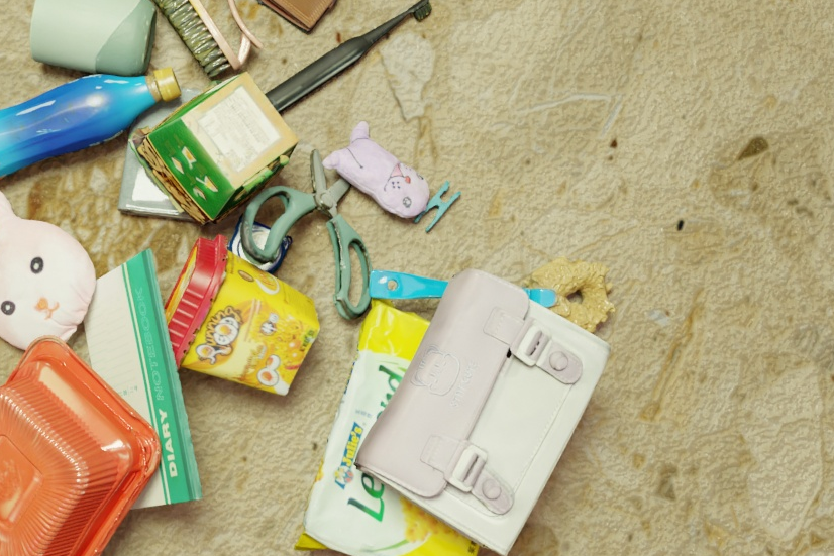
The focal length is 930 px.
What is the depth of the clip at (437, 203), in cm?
92.4
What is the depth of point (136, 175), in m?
0.885
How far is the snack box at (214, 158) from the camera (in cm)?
84.1
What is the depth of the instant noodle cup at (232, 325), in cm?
83.4
